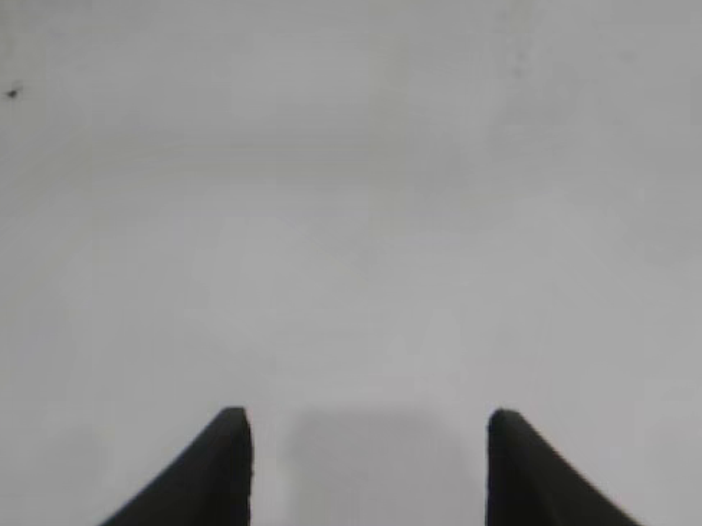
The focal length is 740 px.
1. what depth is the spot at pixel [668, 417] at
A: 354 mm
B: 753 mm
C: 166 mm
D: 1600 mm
A
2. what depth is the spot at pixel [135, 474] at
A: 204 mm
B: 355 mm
B
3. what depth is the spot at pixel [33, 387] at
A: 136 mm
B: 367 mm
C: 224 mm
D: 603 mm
B
